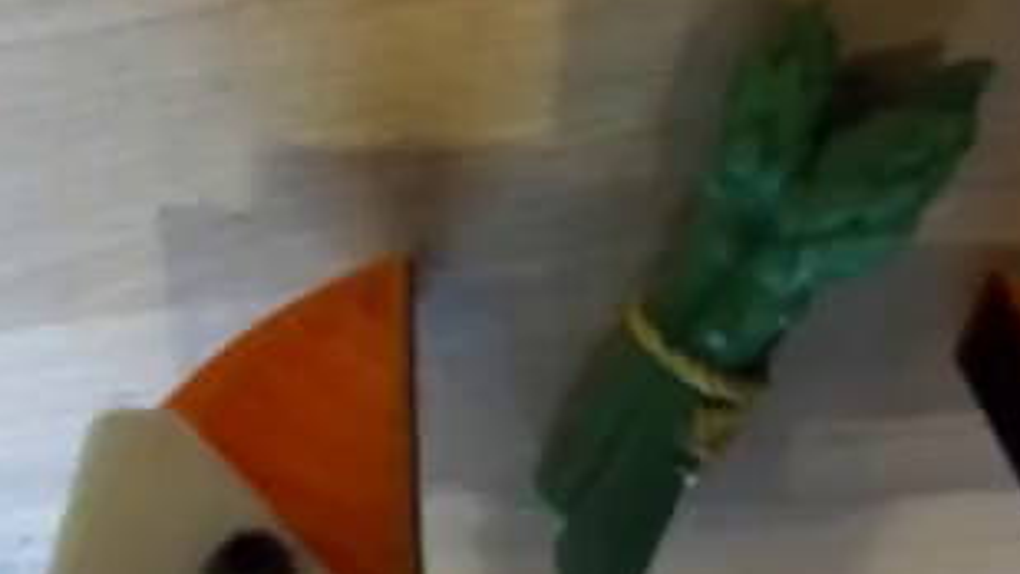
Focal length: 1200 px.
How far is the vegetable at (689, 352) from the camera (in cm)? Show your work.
Actual size ≈ 9.1 cm
Edge pixels: (554, 555), (893, 47)
Size in pixels = √((893 - 554)² + (555 - 47)²) = 611 px
Depth = focal length · actual size / size in pixels = 1200 · 9.1 / 611 = 17.9 cm
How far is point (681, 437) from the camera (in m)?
0.180
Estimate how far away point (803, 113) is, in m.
0.155
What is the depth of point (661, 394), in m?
0.179
